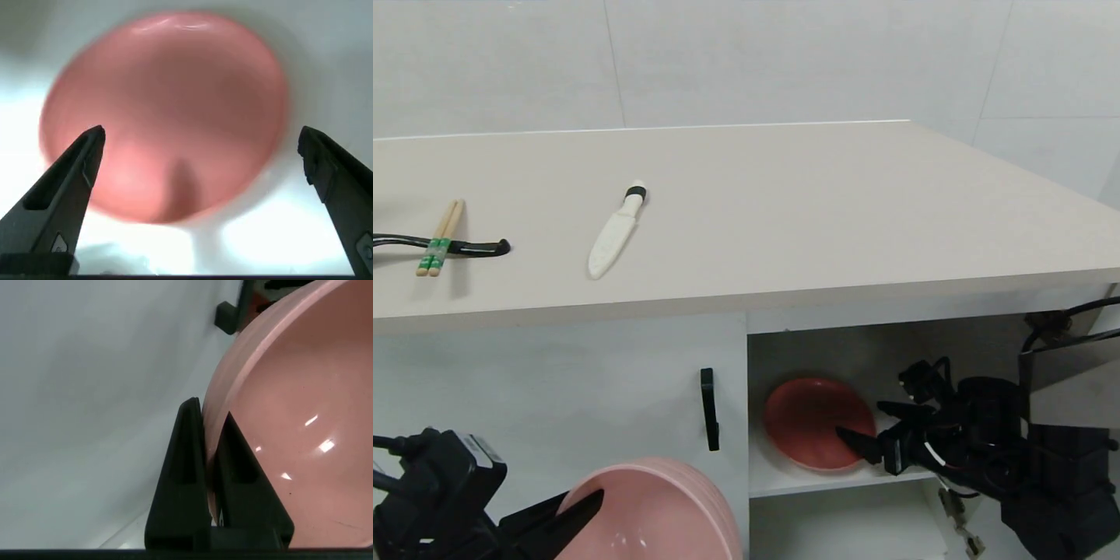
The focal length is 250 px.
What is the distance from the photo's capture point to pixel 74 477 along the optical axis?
0.767 feet

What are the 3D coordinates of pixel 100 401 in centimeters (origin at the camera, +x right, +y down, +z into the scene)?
(-6.1, -1.3, 18.2)

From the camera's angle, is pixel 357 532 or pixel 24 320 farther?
pixel 357 532

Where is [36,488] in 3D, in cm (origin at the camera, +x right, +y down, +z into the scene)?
(-11.9, 5.4, 20.3)

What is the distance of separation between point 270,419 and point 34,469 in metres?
0.168

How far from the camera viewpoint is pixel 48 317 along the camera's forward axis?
11.4 cm

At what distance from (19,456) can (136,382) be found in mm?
92

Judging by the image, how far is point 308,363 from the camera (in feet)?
0.491

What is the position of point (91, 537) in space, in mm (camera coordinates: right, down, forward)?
(-157, 194, 420)

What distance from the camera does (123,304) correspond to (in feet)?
0.452

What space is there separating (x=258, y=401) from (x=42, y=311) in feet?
0.390

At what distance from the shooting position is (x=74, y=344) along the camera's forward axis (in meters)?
0.134

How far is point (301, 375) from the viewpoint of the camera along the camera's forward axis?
15.3 centimetres

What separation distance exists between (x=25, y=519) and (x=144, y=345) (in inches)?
7.45

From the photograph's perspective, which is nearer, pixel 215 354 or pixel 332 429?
pixel 332 429

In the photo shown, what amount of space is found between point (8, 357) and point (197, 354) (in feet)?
0.490

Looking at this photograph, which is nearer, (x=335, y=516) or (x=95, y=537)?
(x=335, y=516)

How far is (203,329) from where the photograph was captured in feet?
0.686

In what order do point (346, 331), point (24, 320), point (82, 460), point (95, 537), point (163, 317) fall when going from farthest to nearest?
point (95, 537)
point (82, 460)
point (163, 317)
point (346, 331)
point (24, 320)

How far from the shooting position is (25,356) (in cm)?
12.0

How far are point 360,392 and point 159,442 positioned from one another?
22.0 cm

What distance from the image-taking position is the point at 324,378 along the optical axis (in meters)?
0.156

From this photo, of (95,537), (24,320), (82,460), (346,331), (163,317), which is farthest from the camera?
(95,537)
